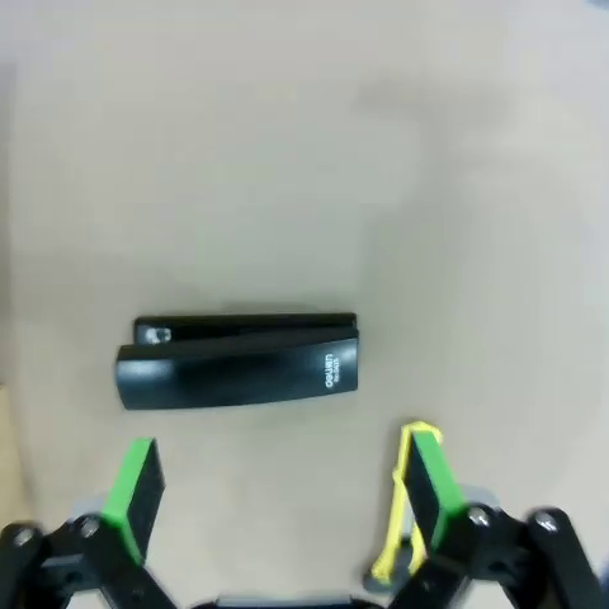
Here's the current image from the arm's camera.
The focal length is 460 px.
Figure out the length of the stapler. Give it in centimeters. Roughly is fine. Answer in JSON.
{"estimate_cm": 11}
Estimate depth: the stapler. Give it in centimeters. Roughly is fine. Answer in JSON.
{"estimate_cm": 20}
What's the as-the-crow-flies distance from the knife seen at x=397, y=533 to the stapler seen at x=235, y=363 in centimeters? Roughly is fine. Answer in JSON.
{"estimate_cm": 17}
